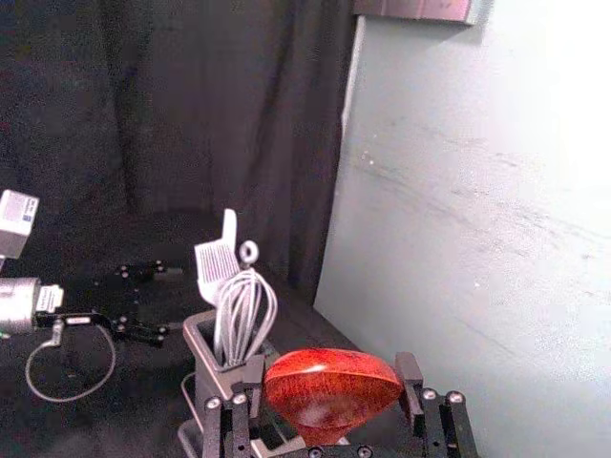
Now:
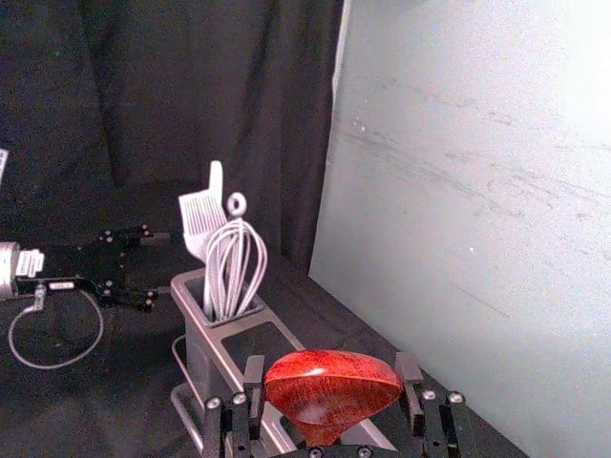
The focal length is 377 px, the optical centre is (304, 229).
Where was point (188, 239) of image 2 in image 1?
[202, 285]
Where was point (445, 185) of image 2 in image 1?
[451, 221]
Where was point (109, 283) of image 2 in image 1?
[123, 319]
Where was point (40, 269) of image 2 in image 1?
[59, 304]
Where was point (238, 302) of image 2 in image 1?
[247, 347]
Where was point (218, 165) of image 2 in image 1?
[232, 214]
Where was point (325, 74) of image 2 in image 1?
[334, 111]
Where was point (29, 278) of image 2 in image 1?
[48, 313]
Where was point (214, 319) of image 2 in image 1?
[223, 363]
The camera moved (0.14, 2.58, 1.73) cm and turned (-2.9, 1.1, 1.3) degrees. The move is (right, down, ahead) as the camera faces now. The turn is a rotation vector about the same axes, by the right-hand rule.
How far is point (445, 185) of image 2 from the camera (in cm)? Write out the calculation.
Match in image 1: (451, 221)
Lens distortion: small
Corrected for the turn = (451, 221) rotated by (2.9, -1.1, -1.3) degrees = (443, 199)
Parallax in y = 199 - 185 = 14 px
Pixels from centre = 199 - 229 = -30 px
Depth = (focal length * move down - pixels from centre * move ahead) / parallax = (377 * 2.58 - (-30) * 1.73) / 14 = (972.66 - (-51.9)) / 14 = 1024.56 / 14 = 73.2 cm
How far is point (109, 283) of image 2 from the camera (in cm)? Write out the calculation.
Match in image 1: (123, 319)
Lens distortion: small
Corrected for the turn = (123, 319) rotated by (2.9, -1.1, -1.3) degrees = (118, 304)
Parallax in y = 304 - 283 = 21 px
Pixels from centre = 304 - 229 = 75 px
Depth = (focal length * move down - pixels from centre * move ahead) / parallax = (377 * 2.58 - 75 * 1.73) / 21 = (972.66 - 129.75) / 21 = 842.91 / 21 = 40.1 cm
